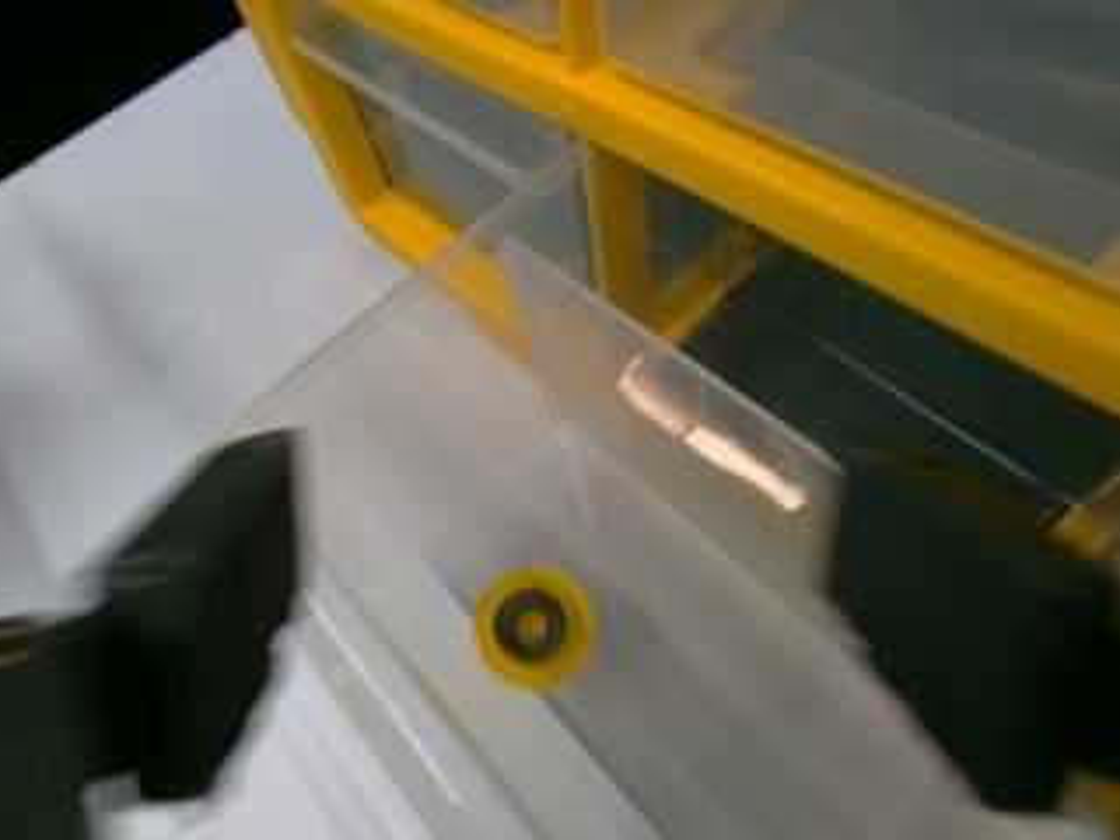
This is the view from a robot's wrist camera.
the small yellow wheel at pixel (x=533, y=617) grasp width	1.1 in
